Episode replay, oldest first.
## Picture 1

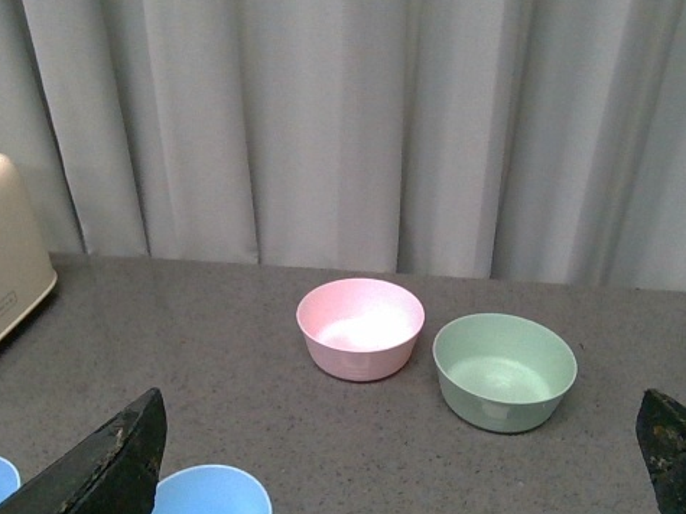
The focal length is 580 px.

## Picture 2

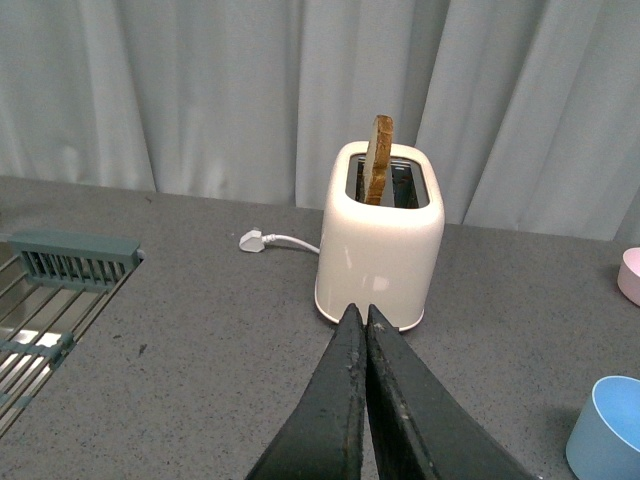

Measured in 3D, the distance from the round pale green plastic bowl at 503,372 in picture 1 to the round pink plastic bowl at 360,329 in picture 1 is 5.8 inches.
